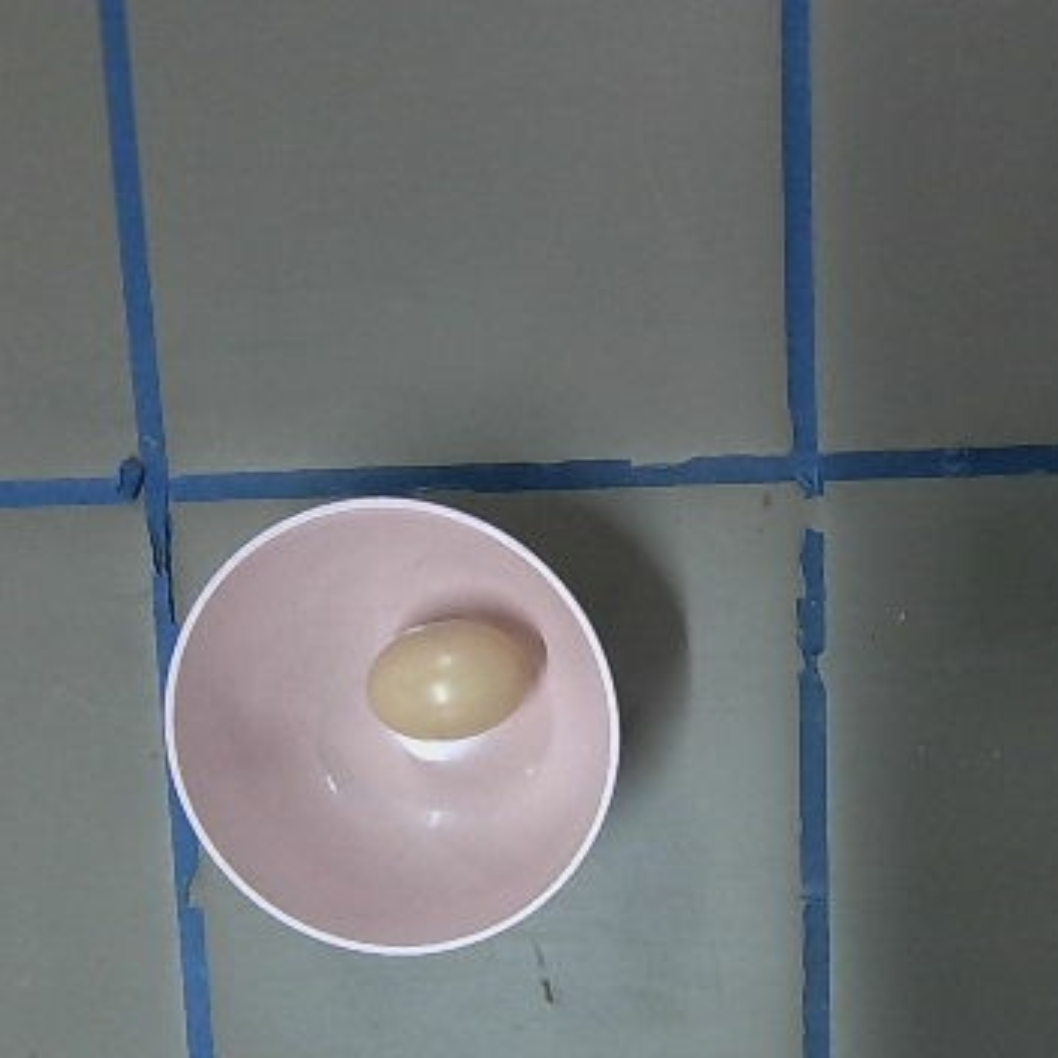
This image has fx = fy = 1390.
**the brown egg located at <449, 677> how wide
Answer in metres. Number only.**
0.057

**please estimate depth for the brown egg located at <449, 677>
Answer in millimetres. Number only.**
476

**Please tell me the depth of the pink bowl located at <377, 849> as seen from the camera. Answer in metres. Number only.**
0.501

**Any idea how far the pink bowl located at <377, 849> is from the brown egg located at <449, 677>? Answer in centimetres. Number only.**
7.3

